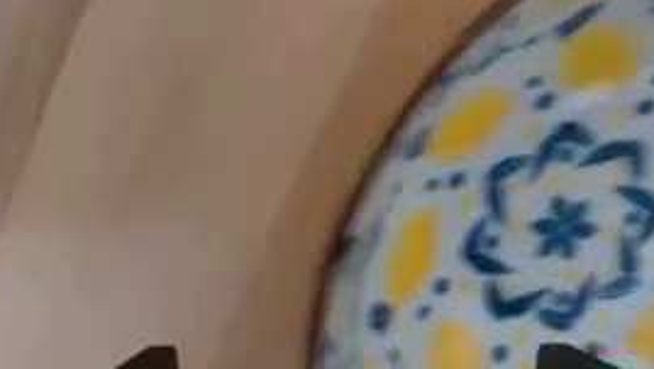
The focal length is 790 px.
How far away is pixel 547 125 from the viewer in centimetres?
14.3

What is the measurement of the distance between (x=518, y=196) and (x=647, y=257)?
0.100 feet

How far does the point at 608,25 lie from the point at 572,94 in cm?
1.4

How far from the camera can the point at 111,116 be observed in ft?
0.447

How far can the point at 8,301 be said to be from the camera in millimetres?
140

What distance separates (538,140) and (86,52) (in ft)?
0.262

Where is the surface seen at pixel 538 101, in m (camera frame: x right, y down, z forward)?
(0.036, -0.014, 0.139)

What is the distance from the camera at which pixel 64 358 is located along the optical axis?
0.146 m

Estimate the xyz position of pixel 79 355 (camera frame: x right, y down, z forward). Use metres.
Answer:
(-0.047, 0.033, 0.146)

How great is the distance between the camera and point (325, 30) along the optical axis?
142 mm

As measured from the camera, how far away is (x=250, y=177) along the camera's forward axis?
0.146 meters

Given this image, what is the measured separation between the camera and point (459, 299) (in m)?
0.150

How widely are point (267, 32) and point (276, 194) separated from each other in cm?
2.9

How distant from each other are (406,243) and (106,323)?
0.190ft

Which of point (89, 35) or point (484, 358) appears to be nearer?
point (89, 35)

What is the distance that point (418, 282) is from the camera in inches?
5.67

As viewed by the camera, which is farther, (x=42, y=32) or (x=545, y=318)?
(x=545, y=318)

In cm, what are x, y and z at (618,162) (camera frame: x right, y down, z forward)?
(5.4, -0.4, 15.0)

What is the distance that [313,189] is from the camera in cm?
14.9

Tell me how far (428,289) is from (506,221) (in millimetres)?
20
